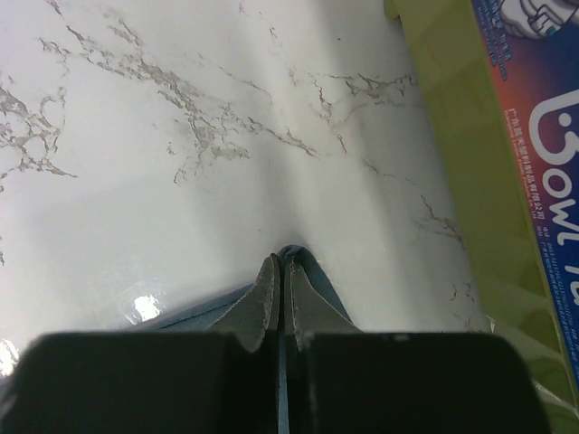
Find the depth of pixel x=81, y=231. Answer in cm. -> Pixel x=81, y=231 sits about 14.7 centimetres away.
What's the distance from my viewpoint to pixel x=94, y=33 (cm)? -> It's roughly 14.2 centimetres from the lens.
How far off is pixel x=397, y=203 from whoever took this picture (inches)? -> It's about 6.2 inches away.
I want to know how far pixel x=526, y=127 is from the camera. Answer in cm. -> 8.1 centimetres or so.
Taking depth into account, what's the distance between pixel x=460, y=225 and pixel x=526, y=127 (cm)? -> Around 5.5 centimetres.
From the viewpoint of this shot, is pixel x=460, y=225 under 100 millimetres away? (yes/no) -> no
